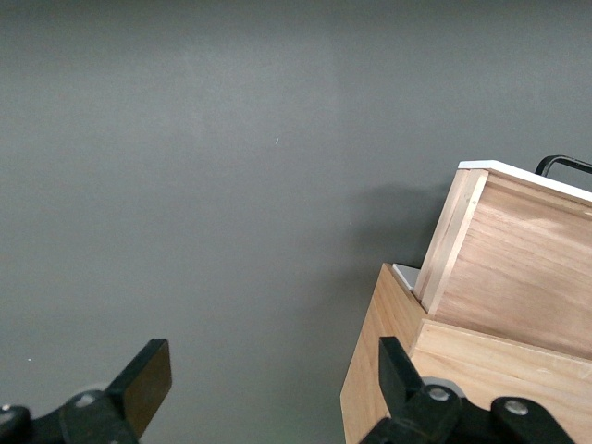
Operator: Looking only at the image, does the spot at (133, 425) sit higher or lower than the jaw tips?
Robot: lower
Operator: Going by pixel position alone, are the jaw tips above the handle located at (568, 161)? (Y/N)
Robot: N
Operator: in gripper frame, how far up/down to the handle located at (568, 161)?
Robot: up 11.4 cm
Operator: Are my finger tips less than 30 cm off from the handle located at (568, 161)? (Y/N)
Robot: N
